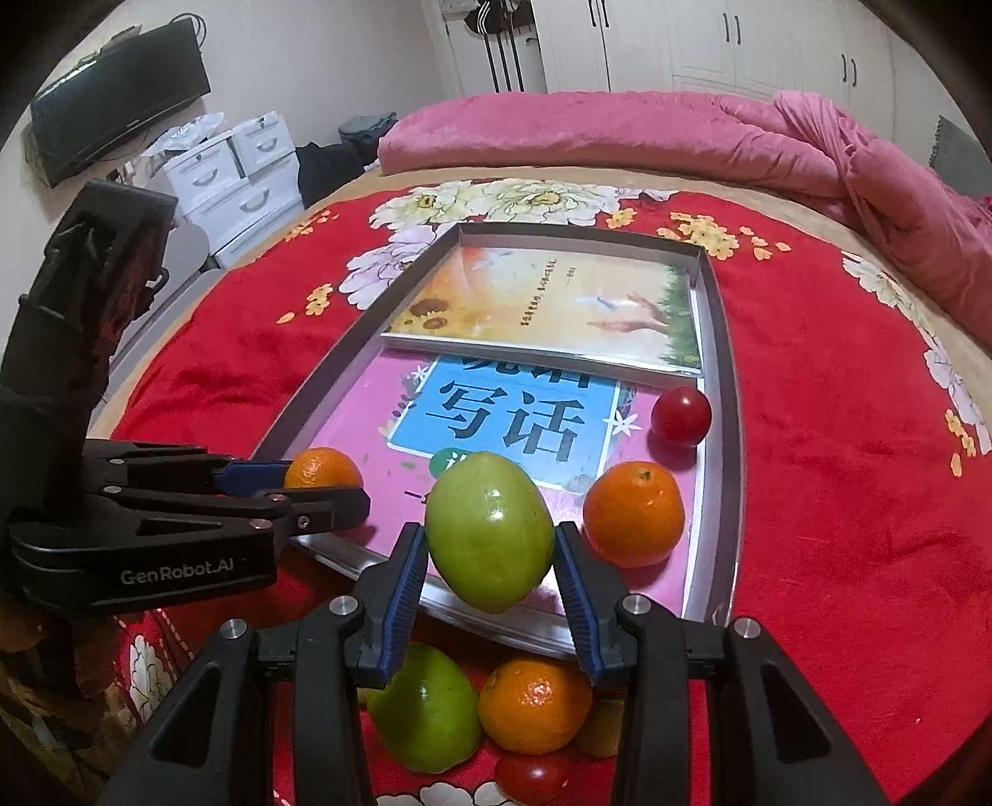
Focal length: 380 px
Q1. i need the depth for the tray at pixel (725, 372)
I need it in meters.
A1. approx. 0.175 meters

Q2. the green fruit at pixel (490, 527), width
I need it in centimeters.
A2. approx. 3.9 centimeters

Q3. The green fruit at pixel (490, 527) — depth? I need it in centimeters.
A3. approx. 10.0 centimeters

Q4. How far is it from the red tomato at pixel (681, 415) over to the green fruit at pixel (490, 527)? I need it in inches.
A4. approx. 4.4 inches

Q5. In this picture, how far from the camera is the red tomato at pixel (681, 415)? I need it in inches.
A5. approx. 6.3 inches

